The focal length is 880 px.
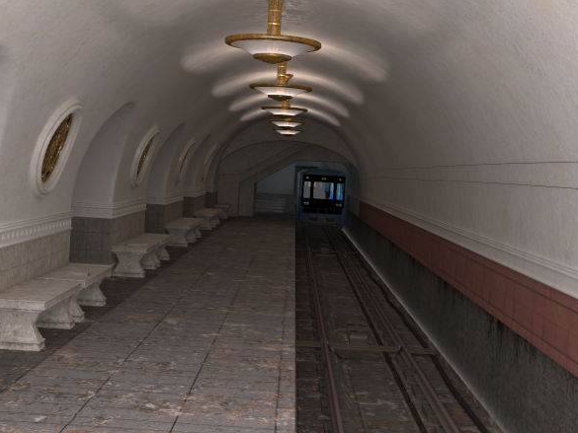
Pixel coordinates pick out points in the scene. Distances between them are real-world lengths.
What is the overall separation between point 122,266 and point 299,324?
3965 mm

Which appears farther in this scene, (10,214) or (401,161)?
(401,161)

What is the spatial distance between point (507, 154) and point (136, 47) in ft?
15.1

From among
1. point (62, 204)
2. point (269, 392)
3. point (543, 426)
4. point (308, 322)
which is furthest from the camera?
point (308, 322)

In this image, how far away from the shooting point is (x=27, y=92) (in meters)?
8.52

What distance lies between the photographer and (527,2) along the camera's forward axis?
638cm

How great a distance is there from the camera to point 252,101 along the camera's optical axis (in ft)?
78.6

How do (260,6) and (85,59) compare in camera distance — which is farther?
(260,6)

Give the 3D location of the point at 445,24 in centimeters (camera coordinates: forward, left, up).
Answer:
(856, -154, 190)

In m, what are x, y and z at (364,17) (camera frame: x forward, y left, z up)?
(10.41, -0.90, 2.39)

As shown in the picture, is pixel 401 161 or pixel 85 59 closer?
pixel 85 59

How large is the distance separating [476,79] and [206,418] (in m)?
4.70

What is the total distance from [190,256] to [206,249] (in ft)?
6.50

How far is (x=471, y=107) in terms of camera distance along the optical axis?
10314 millimetres

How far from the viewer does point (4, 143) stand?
8.62m

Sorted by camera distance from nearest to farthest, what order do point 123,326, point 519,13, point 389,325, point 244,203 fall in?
1. point 519,13
2. point 123,326
3. point 389,325
4. point 244,203

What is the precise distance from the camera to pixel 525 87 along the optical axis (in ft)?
26.0

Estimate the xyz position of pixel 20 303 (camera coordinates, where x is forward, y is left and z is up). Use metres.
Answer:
(8.76, 2.68, -0.86)

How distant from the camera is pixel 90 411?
6841 mm

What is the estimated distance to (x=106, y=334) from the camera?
9837 mm

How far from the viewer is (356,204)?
117 feet

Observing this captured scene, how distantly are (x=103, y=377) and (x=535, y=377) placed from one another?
453cm

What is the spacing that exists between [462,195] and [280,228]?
1667cm
